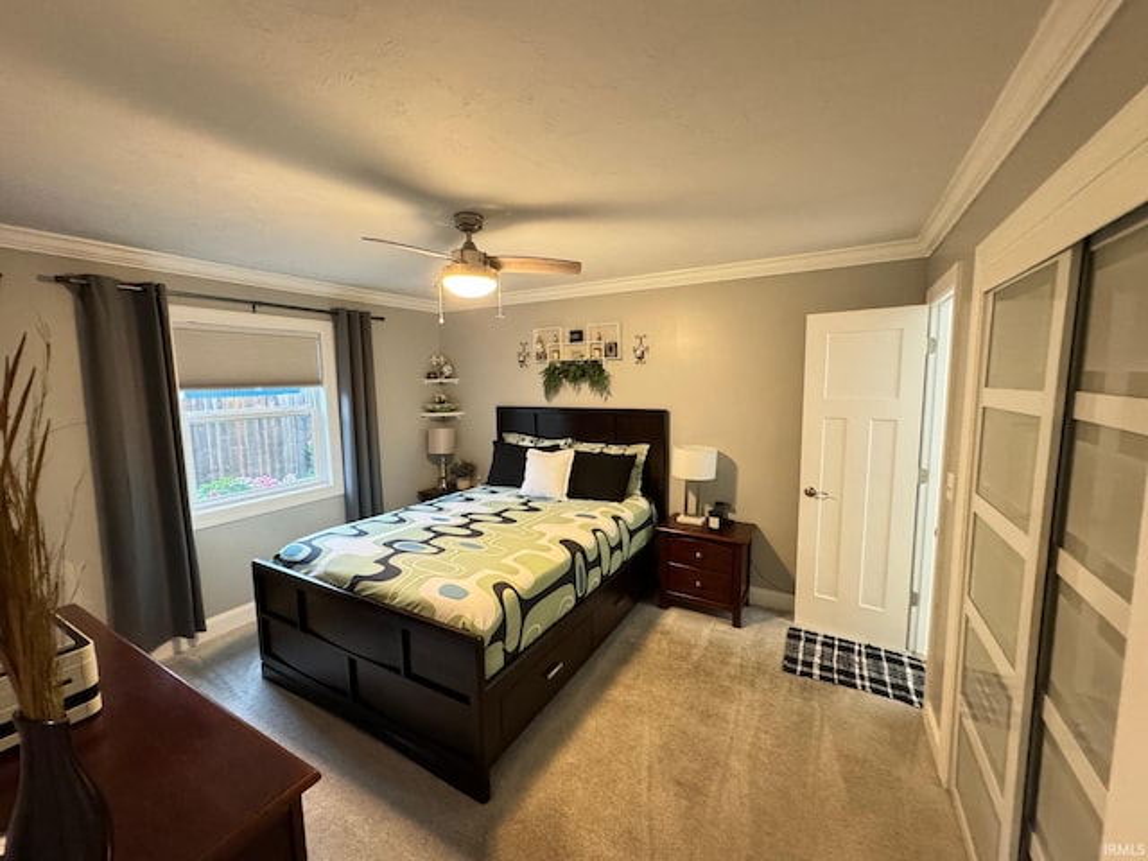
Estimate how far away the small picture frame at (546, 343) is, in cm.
409.4
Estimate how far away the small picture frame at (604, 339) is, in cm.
381.8
